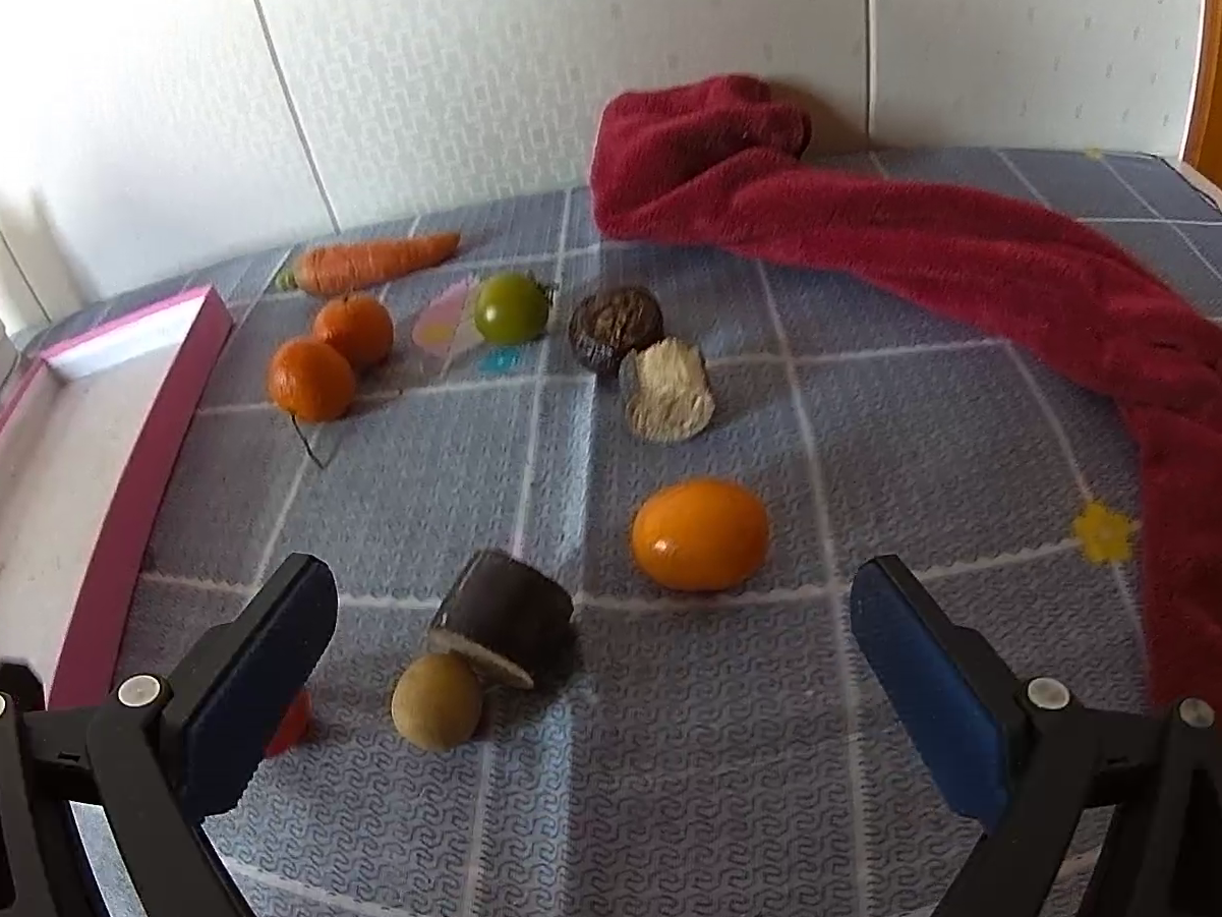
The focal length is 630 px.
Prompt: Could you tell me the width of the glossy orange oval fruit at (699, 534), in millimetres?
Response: 41 millimetres

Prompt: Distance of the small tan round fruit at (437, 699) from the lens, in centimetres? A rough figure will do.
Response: 15 centimetres

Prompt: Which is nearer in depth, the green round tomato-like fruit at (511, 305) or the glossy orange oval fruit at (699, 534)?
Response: the glossy orange oval fruit

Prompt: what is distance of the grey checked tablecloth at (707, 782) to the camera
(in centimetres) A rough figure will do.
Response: 14 centimetres

